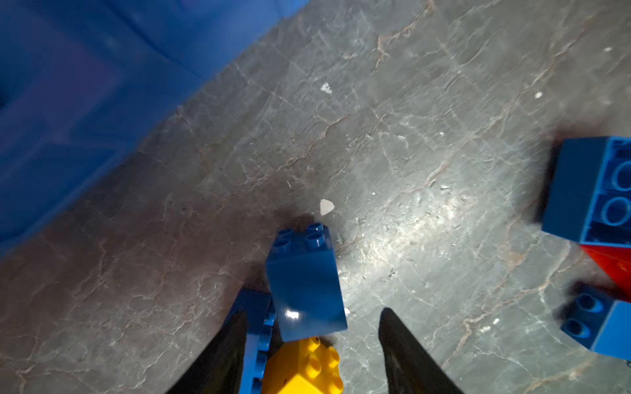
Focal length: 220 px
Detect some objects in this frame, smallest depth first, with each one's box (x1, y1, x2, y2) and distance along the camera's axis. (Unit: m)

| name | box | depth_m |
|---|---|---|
| blue toy block | [266, 223, 347, 342] | 0.100 |
| yellow toy block | [262, 337, 344, 394] | 0.114 |
| blue toy block | [224, 289, 275, 394] | 0.123 |

